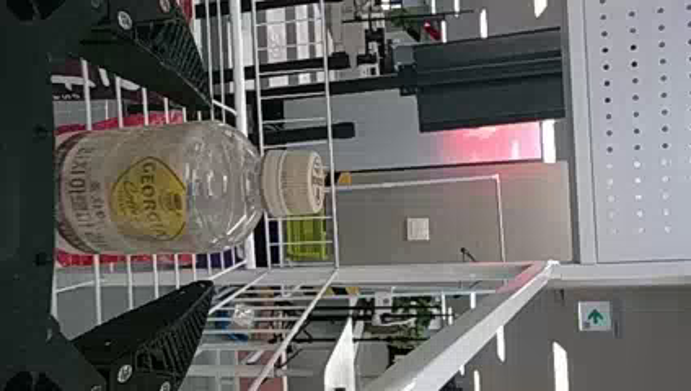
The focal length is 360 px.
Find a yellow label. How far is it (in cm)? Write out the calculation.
Pixel: (150, 199)
Edges: (147, 157), (147, 238)
Span in the image = 238 - 157 = 81 px
Real span ≈ 3.5 cm
Distance = focal length * real span / span in the image = 360 * 3.5 / 81 = 15.6 cm
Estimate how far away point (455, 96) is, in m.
1.31
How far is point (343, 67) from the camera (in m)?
1.59
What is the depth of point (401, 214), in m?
2.02
